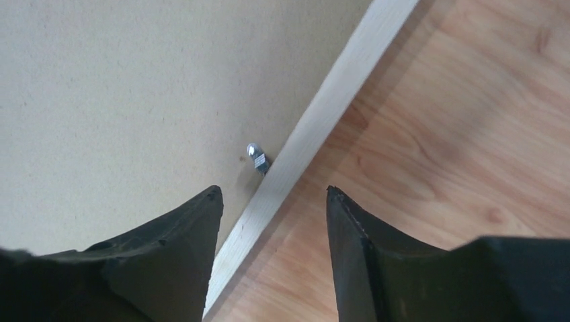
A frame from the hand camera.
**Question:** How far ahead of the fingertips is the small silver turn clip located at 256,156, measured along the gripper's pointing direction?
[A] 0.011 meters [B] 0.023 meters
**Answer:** [B] 0.023 meters

